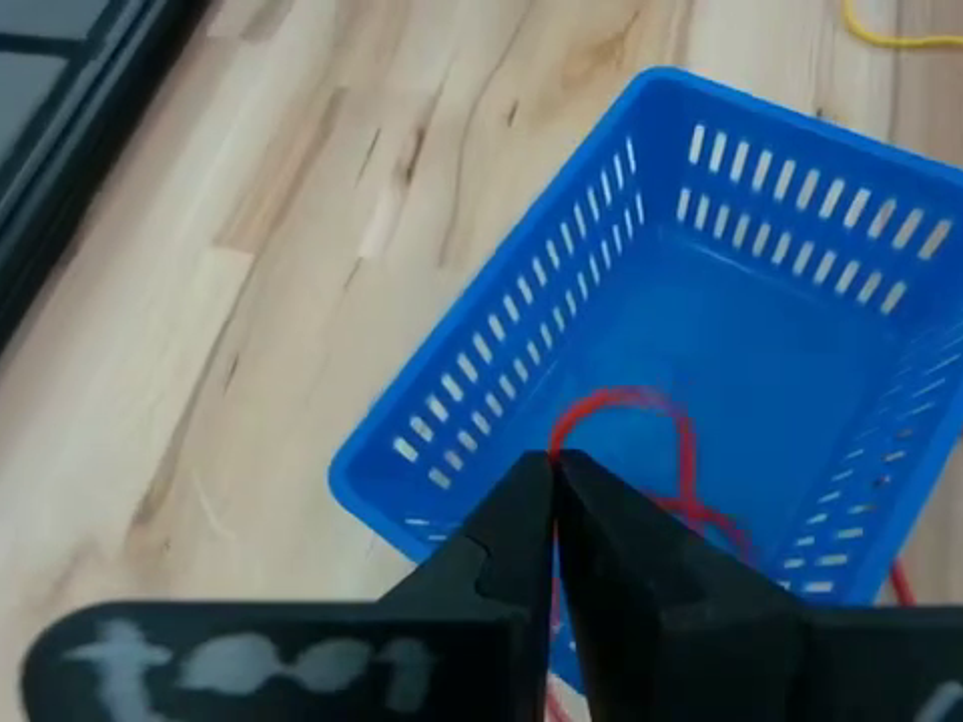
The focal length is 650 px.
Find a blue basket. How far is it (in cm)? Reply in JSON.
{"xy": [751, 263], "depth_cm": 21.8}
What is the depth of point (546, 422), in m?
0.210
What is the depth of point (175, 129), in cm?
30.3
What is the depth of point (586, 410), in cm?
20.9
